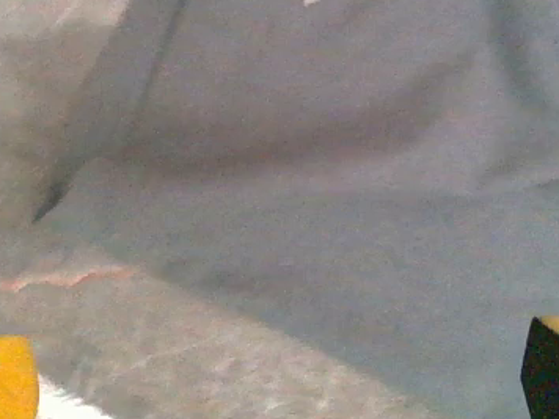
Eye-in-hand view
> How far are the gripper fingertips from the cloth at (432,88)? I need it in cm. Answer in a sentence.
The fingertips are 16.1 cm from the cloth at (432,88).
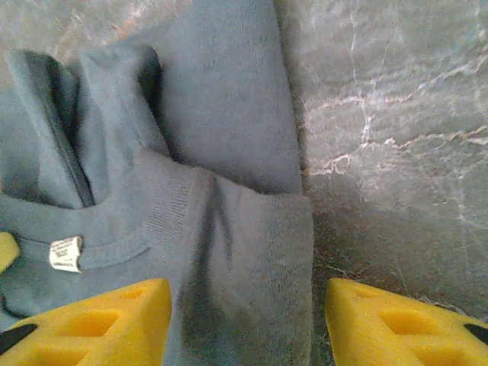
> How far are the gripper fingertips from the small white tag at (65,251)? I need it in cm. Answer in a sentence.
The fingertips are 11.4 cm from the small white tag at (65,251).
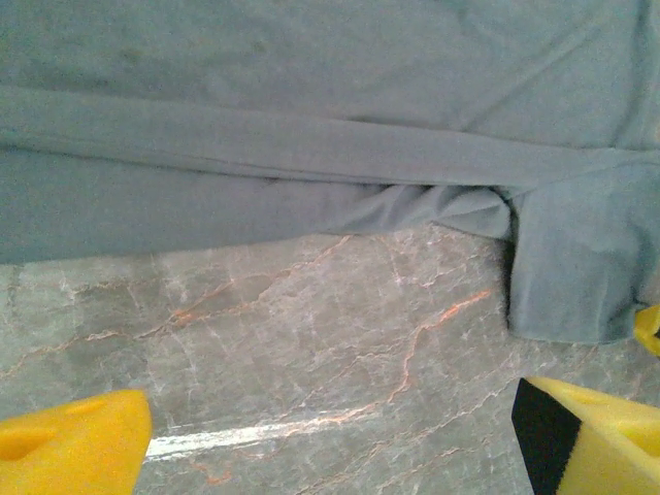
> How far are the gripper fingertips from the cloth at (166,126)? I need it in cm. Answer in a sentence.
The fingertips are 19.3 cm from the cloth at (166,126).
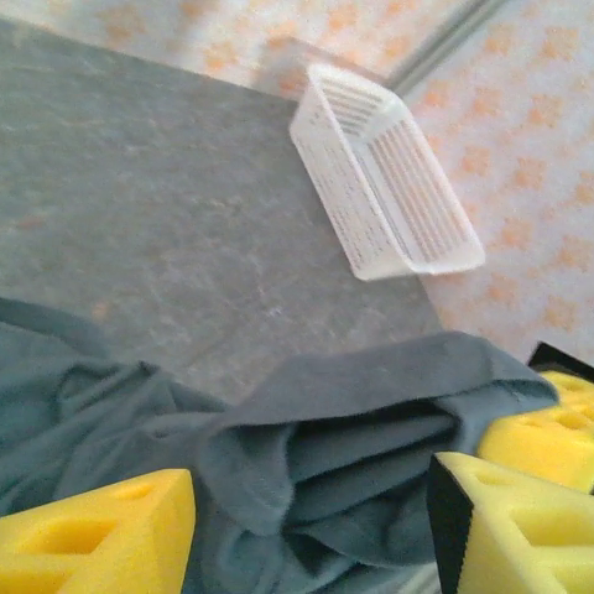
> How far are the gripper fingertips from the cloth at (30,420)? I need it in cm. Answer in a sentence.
The fingertips are 28.3 cm from the cloth at (30,420).
